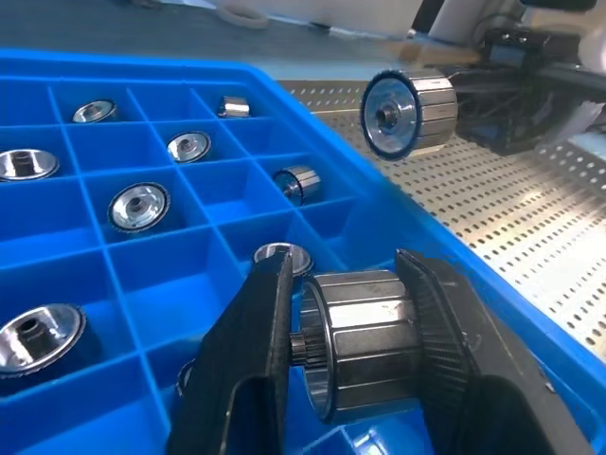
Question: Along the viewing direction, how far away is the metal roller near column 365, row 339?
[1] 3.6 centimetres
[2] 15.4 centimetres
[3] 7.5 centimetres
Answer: 3

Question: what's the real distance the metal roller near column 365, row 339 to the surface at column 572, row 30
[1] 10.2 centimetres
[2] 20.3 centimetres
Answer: 2

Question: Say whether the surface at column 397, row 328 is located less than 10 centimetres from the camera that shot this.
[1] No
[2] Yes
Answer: 2

